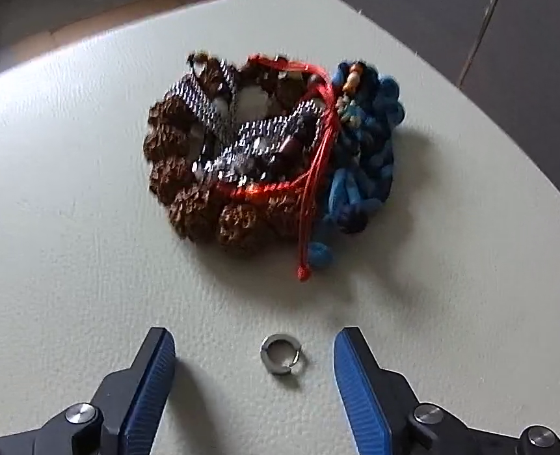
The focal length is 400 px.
Checking: how far is the white table near (21, 236) from my camera right now, in cm? Round it. Answer in JSON.
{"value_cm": 14}
From this vantage point, how far off is pixel (225, 207), in cm? Round it. Answer in JSON.
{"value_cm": 14}
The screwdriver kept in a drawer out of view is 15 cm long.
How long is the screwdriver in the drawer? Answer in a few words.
15 cm long
What's the range from the camera to pixel (48, 422), in cm? Round it. Answer in JSON.
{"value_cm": 7}
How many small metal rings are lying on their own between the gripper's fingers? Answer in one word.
One
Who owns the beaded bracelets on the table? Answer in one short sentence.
The photo can't tell us who owns them.
hey which is further back, pixel (34, 445) or pixel (383, 301)
Answer in JSON.
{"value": "pixel (383, 301)"}
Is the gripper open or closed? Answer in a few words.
It is open.
